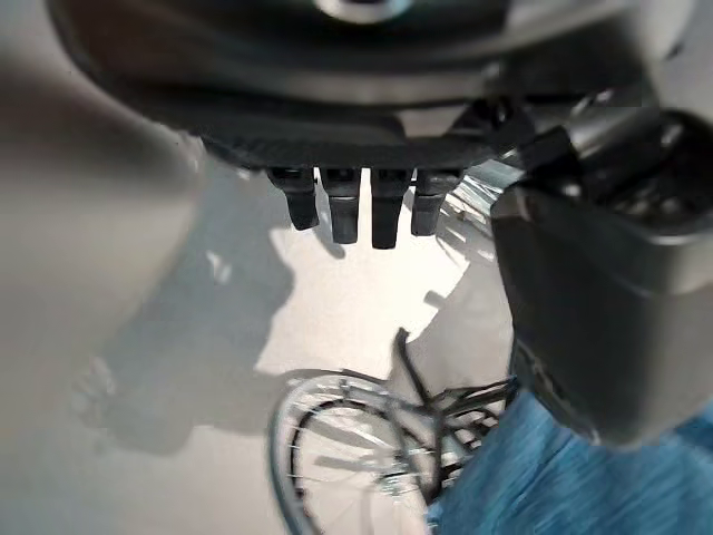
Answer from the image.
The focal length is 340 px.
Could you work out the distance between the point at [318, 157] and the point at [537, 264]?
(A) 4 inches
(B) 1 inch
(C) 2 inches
C
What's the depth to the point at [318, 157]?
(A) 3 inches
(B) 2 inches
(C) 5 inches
A
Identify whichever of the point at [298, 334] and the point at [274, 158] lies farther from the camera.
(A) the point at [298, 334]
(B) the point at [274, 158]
A
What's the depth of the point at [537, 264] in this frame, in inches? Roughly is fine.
3 inches.
